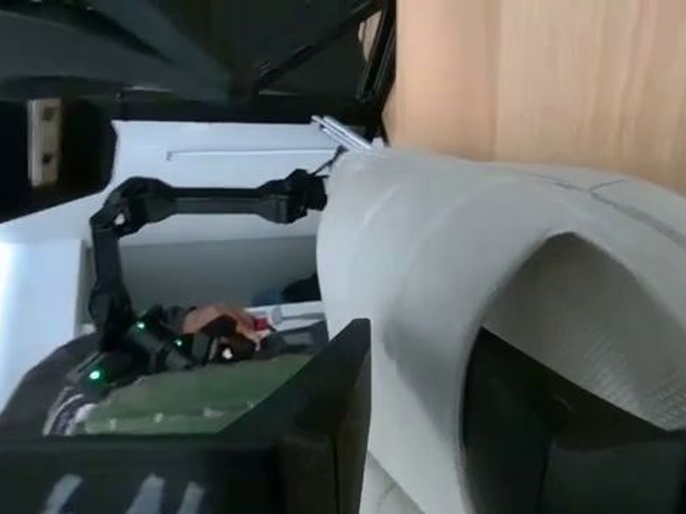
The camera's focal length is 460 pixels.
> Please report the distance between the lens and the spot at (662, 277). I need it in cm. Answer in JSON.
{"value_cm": 8.5}
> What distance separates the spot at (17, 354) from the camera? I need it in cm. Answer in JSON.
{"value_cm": 329.3}
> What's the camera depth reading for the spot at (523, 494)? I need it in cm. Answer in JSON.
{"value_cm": 6.5}
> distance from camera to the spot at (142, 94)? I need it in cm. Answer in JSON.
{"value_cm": 63.9}
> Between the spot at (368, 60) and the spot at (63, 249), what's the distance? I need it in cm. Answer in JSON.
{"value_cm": 358.7}
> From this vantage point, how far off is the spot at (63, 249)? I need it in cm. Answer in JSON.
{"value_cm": 358.4}
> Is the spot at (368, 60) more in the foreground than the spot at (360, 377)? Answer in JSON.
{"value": false}
